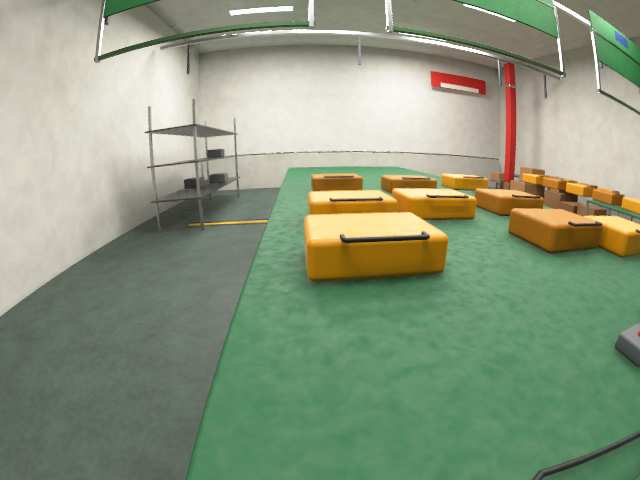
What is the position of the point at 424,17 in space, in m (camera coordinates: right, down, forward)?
(2.972, -6.328, 6.382)

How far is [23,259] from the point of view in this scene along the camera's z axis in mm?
2425

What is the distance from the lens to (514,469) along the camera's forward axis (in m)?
0.34

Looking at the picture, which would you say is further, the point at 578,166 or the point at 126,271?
the point at 578,166

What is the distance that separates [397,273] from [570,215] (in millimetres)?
1460

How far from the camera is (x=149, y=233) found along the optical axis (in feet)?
16.66

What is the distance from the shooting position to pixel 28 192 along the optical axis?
8.240 ft

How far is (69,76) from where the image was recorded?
296.1cm

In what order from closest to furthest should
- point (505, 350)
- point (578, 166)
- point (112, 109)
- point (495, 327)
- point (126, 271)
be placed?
point (505, 350)
point (495, 327)
point (126, 271)
point (112, 109)
point (578, 166)

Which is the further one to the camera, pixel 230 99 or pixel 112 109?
pixel 230 99

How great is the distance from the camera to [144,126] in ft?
19.05

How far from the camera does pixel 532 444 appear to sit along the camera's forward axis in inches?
14.80

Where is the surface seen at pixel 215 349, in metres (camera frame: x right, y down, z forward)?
(-0.774, 0.811, 1.996)

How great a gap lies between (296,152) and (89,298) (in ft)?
28.49

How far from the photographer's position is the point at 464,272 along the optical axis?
1.18 m

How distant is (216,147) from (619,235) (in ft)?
36.52

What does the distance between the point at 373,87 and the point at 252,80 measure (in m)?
4.46

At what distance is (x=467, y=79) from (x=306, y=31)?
7.45 metres

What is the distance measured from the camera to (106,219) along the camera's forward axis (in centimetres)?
450.8

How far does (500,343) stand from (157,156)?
26.149 feet

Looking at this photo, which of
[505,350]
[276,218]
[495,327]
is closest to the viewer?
[505,350]

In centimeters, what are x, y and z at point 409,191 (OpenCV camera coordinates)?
(69.8, -37.8, 221.6)

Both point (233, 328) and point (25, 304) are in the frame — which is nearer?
point (233, 328)
